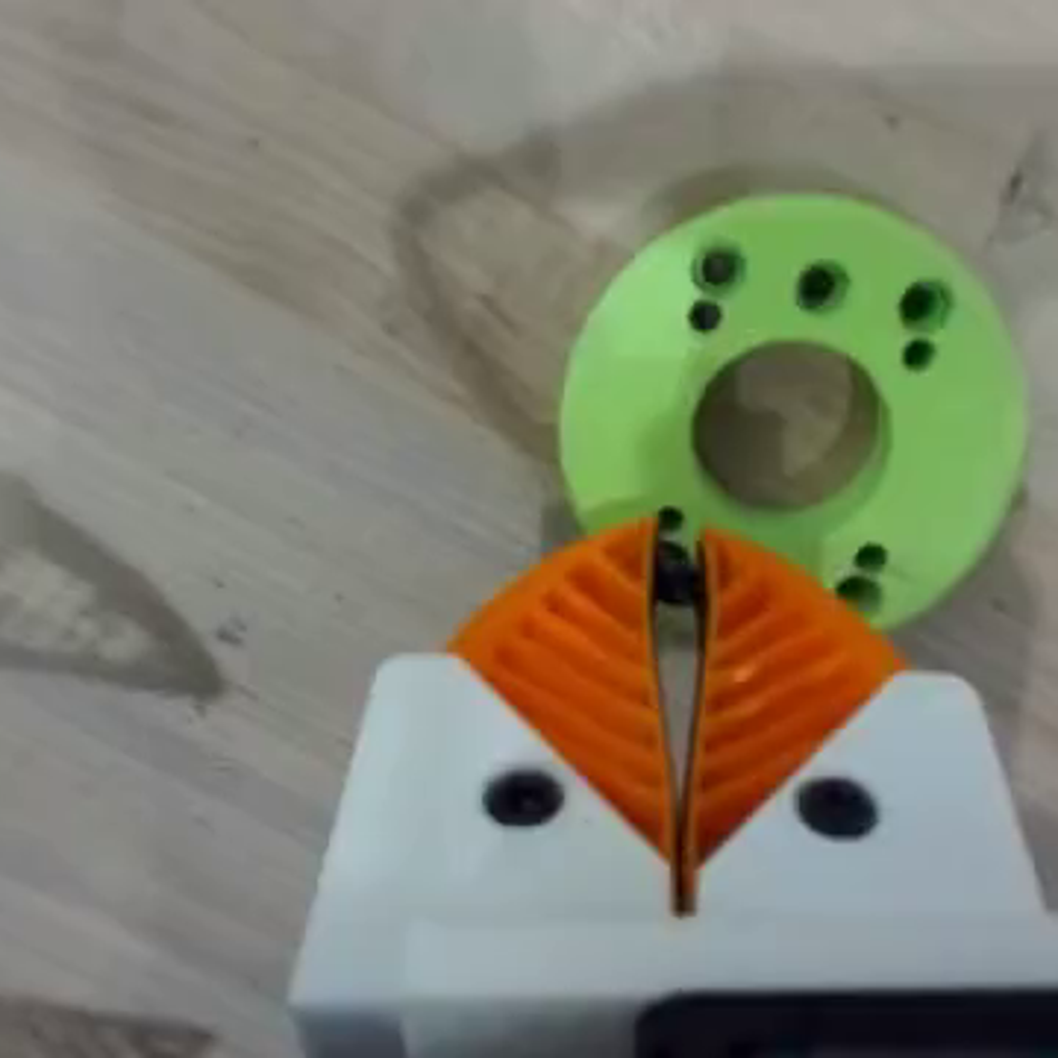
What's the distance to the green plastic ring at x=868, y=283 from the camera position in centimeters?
19.2 centimetres.
